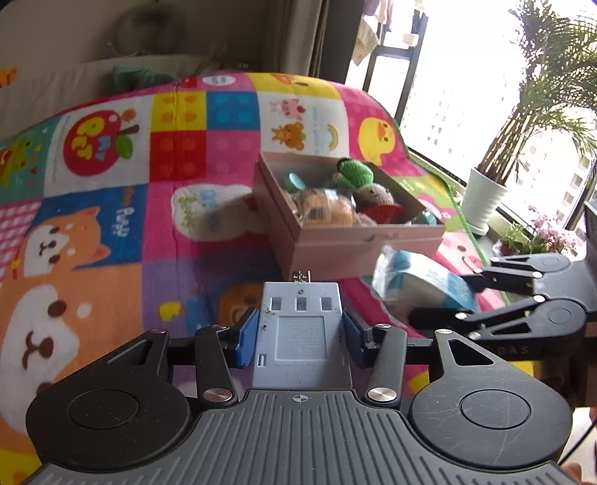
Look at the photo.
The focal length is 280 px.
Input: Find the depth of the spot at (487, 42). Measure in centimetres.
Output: 144.1 cm
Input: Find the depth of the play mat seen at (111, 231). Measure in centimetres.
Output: 28.0 cm
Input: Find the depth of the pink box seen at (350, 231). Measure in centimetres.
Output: 25.9 cm
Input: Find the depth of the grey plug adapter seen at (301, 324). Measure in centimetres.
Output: 11.9 cm
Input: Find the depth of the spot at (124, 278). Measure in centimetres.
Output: 23.3 cm
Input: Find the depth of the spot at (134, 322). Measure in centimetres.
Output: 20.0 cm
